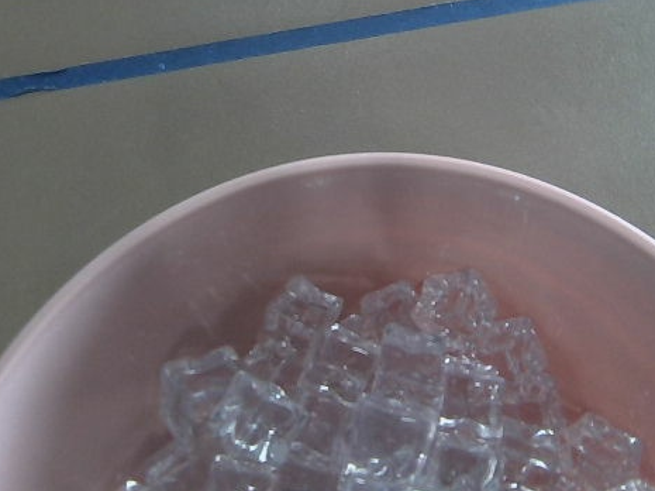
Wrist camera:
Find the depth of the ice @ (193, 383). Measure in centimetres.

roughly 19.9 cm

